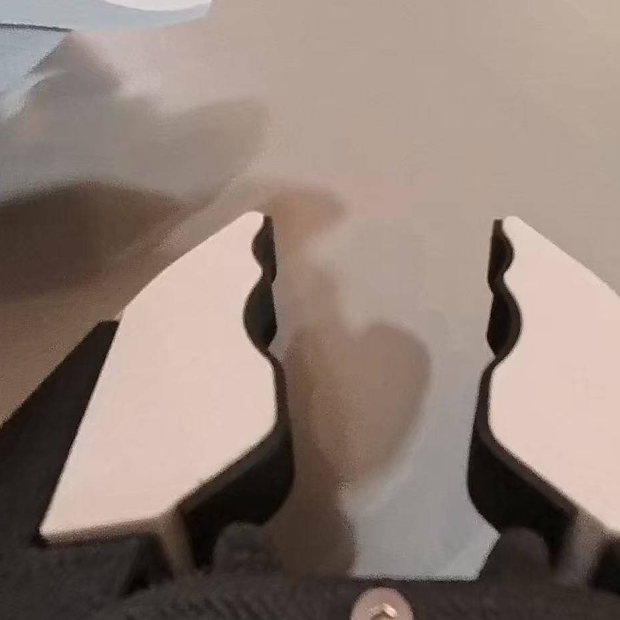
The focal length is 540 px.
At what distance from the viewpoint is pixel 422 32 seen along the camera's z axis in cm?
20.3

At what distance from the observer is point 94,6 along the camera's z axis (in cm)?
11.9

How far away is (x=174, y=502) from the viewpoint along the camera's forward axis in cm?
7.1

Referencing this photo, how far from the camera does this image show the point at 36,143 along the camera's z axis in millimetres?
183

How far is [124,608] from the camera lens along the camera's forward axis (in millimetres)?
58

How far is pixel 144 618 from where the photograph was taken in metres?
0.057

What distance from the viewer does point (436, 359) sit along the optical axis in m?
0.167

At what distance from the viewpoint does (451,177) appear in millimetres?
185

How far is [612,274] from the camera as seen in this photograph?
17.6 cm

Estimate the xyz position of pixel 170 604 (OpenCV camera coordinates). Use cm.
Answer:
(-1.2, 2.7, 5.7)
